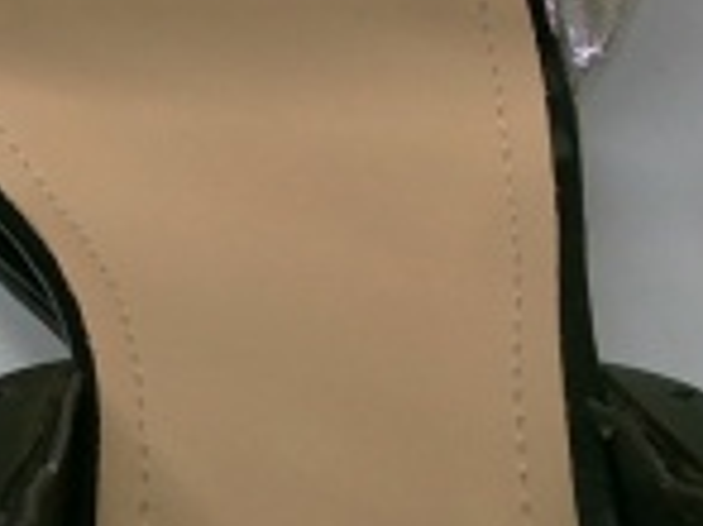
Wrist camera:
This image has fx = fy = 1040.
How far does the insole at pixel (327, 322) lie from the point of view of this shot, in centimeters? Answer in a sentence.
The estimated depth of the insole at pixel (327, 322) from the camera is 9.4 centimeters.
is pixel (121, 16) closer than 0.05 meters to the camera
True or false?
False
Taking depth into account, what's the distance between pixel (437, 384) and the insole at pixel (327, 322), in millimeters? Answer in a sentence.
In the real scene, pixel (437, 384) and the insole at pixel (327, 322) are separated by 11 millimeters, point to point.
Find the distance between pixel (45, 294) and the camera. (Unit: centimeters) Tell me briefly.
The camera sees pixel (45, 294) at a depth of 10.2 centimeters.
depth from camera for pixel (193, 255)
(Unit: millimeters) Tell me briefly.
Looking through the camera, pixel (193, 255) is about 97 millimeters away.
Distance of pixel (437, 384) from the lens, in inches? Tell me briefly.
The distance from the camera to pixel (437, 384) is 3.6 inches.
